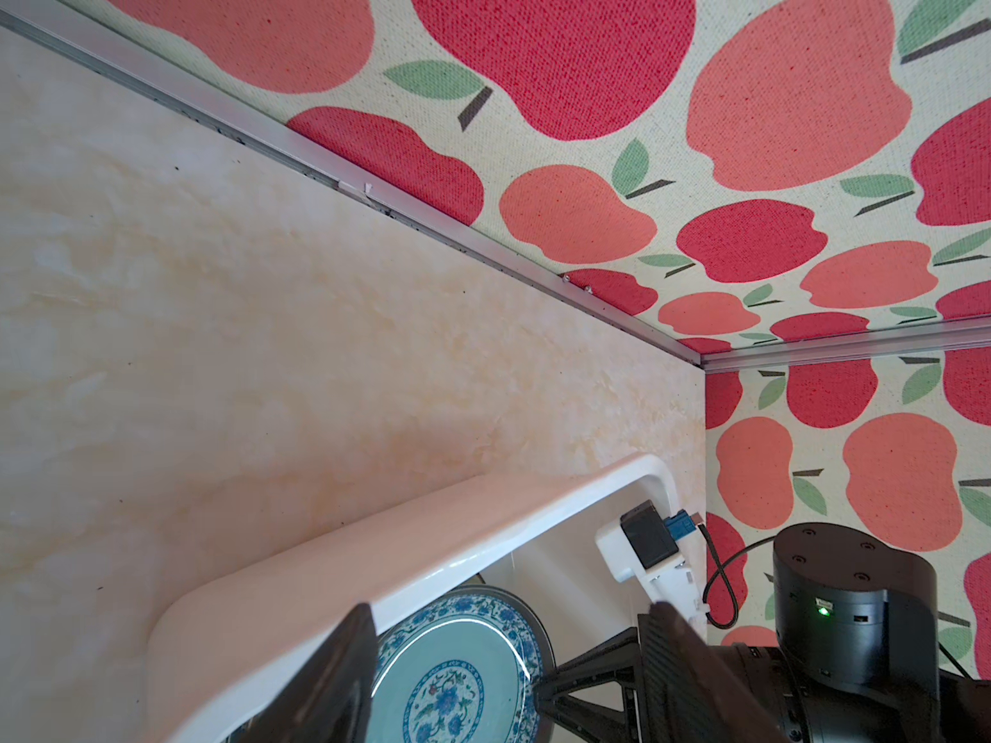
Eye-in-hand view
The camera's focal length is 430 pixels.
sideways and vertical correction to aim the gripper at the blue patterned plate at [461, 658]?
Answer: left by 3.4 cm and down by 18.6 cm
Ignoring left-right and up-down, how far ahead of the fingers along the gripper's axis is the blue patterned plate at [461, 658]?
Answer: 10.7 cm
